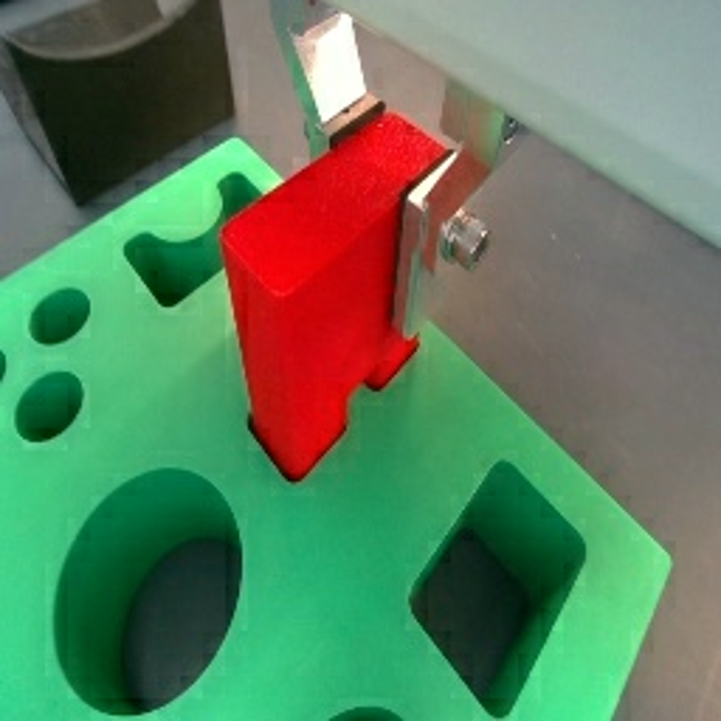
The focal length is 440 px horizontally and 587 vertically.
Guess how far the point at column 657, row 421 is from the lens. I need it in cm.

Looks like 22.3cm.

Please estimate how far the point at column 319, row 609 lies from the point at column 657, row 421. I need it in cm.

I get 19.3cm.

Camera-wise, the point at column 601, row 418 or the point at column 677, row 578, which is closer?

The point at column 677, row 578 is the nearer one.

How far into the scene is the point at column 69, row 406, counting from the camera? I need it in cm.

It's about 17.0cm away.

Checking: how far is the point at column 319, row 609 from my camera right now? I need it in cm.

About 12.9cm.

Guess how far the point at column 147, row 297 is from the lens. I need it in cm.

17.8cm.

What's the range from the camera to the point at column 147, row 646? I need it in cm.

It's 16.5cm away.

